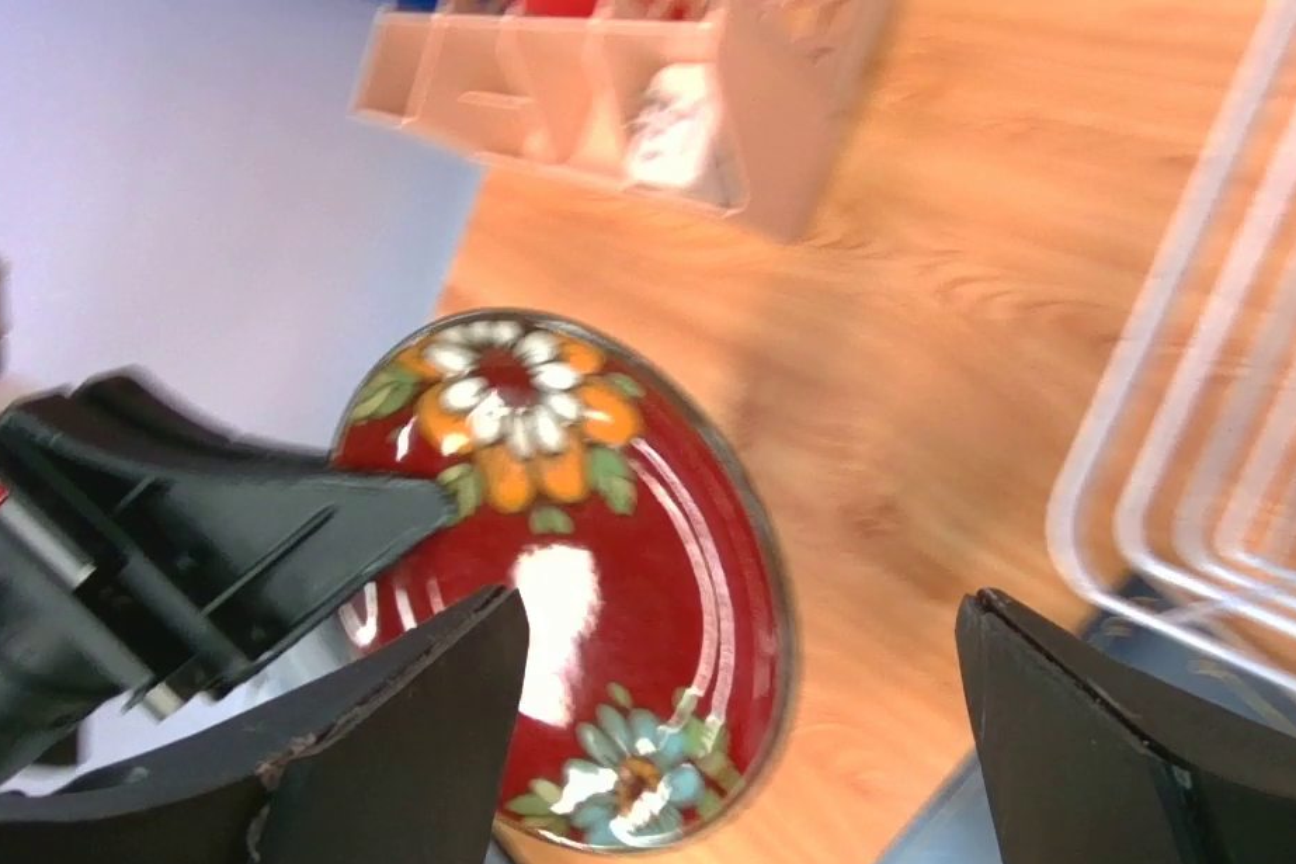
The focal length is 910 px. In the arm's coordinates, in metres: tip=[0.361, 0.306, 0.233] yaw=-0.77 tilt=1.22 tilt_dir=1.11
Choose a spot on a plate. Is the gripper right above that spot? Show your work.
Plate: at (508, 405)
Going straight down, the gripper lands at: (1142, 661)
Offset right in the image ≈ -0.093 m
Offset up in the image ≈ 0.062 m
Image right, in the arm's axes = (cos(yaw), sin(yaw)) = (cos(-0.77), sin(-0.77)) = (0.718, -0.696)
Image up, in the arm's axes = (-sin(yaw), cos(yaw)) = (0.696, 0.718)
Move = offset right × image right + offset up × image up = -0.093 × (0.718, -0.696) + 0.062 × (0.696, 0.718) = (-0.024, 0.109) m
Target = tip + move = (0.361, 0.306) + (-0.024, 0.109) = (0.337, 0.415) m
Length of the move = √((-0.024)² + 0.109²) = 0.112 m
Lined up (within 0.02 m)? 0.112 ≥ 0.02, so no
